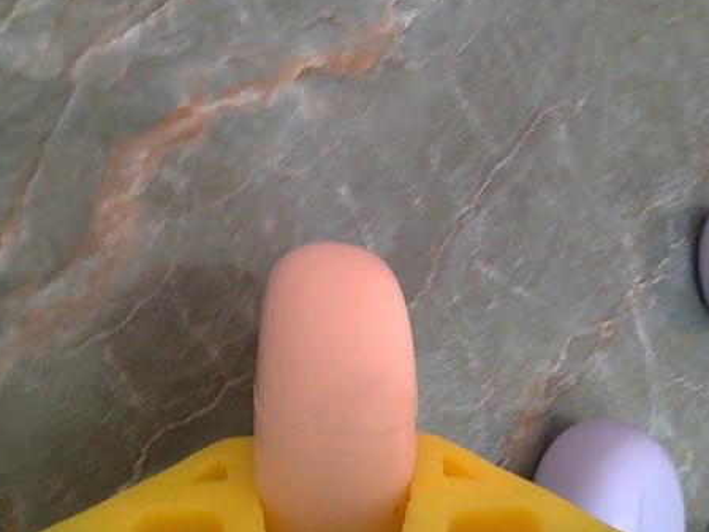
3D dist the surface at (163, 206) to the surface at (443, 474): 2.4 inches
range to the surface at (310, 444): 2.8 inches
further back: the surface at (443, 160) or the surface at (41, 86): the surface at (443, 160)
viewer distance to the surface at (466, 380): 5.8 inches
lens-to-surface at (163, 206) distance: 4.1 inches
